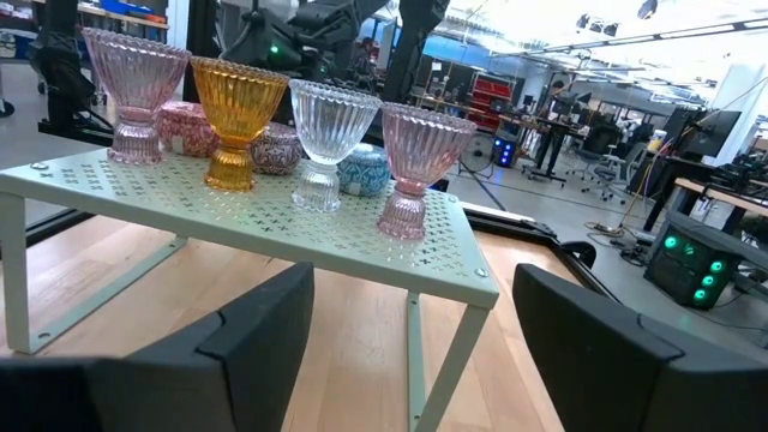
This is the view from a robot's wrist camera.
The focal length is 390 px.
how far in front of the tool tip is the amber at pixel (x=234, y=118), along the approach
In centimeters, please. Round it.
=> 18 centimeters.
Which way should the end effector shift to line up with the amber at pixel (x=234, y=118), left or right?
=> Left, as far as I can tell.
